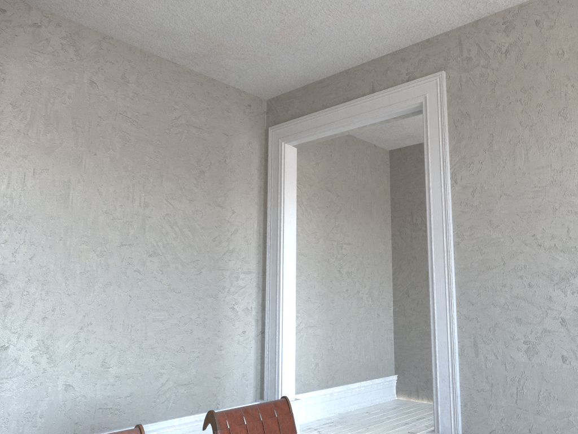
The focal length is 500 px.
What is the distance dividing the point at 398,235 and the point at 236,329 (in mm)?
2908

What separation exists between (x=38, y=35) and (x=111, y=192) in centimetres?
121

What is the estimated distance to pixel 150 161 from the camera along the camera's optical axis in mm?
4139

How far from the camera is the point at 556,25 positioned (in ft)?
11.0

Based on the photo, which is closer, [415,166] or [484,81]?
[484,81]

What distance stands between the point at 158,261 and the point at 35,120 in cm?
138

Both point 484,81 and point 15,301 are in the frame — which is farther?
point 484,81

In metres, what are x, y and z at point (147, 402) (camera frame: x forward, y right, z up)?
(3.89, -1.27, -1.44)

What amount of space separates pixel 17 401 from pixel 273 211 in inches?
102

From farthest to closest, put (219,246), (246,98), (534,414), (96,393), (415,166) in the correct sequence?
(415,166)
(246,98)
(219,246)
(96,393)
(534,414)

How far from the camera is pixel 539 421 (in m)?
3.11

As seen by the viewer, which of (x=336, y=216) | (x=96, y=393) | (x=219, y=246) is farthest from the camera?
(x=336, y=216)

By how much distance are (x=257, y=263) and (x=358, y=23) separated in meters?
2.39

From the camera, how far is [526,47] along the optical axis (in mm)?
3469

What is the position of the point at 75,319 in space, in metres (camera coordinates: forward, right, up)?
(3.55, -1.67, -0.72)

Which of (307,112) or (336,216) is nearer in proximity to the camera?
(307,112)

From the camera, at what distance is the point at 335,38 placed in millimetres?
4013

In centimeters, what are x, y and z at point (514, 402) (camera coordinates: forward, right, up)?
(323, 132, -120)

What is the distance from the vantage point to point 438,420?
3518 mm

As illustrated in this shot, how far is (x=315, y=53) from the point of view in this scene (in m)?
4.27

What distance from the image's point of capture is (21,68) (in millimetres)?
3461

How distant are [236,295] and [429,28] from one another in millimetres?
2830

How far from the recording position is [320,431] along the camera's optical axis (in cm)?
476
